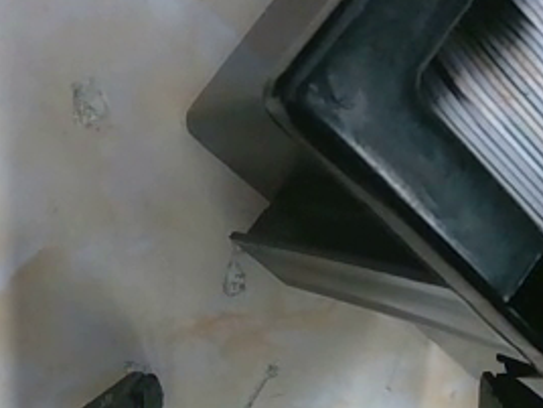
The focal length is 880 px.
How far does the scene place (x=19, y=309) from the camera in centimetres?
14.5

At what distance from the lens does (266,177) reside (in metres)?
0.145

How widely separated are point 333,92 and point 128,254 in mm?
82

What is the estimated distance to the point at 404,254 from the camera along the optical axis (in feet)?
0.329

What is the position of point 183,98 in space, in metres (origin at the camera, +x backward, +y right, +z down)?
(-0.154, -0.015, -0.018)

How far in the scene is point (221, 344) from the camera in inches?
6.21

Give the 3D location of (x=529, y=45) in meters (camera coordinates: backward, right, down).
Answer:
(-0.088, 0.026, -0.016)

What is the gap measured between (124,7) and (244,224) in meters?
0.042

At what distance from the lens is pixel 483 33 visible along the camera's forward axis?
0.088m

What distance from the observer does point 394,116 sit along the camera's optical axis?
0.080 metres

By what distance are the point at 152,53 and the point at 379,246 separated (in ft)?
0.209

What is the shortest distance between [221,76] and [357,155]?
7.4 cm

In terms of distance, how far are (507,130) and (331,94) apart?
0.82 inches

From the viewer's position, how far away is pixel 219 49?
0.511 ft

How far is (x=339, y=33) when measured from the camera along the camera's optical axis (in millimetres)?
78

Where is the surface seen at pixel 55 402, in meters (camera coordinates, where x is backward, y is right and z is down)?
(-0.147, -0.036, 0.034)

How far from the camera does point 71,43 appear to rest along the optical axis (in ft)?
0.481
